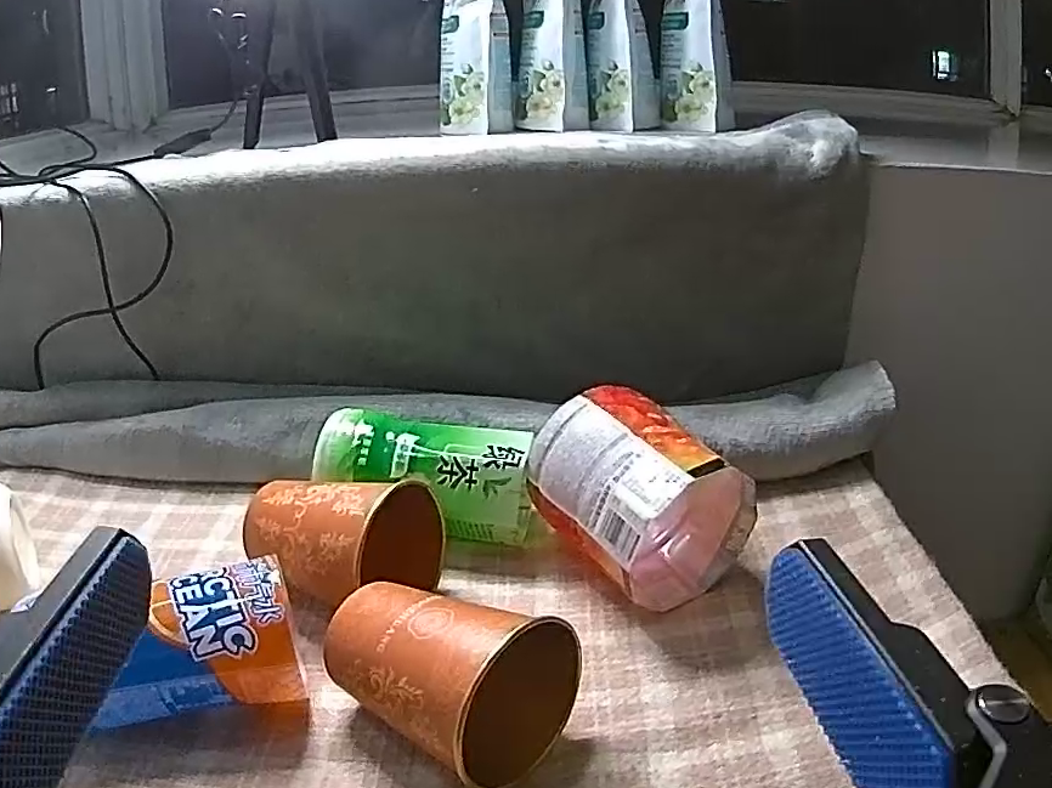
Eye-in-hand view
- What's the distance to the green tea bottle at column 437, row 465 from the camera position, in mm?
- 382 mm.
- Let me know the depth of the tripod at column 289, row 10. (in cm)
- 51 cm.
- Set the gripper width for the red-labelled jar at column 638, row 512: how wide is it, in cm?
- 8 cm.
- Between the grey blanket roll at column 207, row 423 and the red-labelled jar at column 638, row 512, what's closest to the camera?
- The red-labelled jar.
